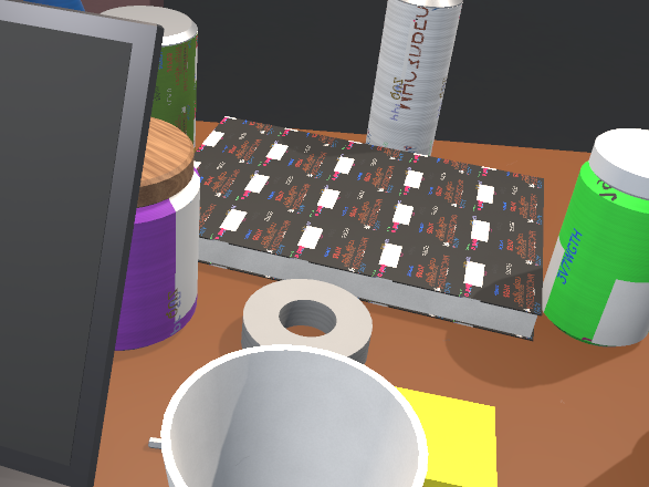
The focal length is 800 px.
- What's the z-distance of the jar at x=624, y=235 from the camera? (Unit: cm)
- Around 43.3 centimeters.
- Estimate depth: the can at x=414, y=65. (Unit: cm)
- The depth is 58.6 centimeters.
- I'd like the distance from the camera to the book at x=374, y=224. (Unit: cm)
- Approximately 52.6 centimeters.
